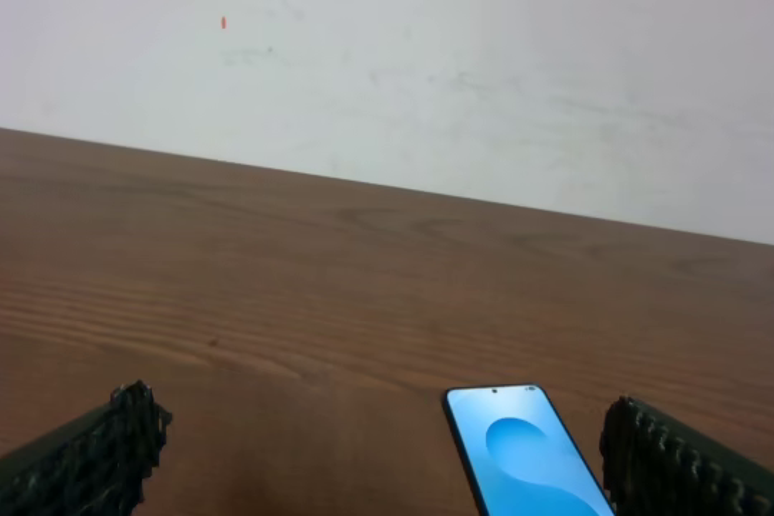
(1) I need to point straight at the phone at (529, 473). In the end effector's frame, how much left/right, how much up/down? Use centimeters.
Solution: 8.7 centimeters to the right, 16.0 centimeters down.
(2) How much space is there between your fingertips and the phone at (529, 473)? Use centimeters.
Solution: Approximately 21.6 centimeters.
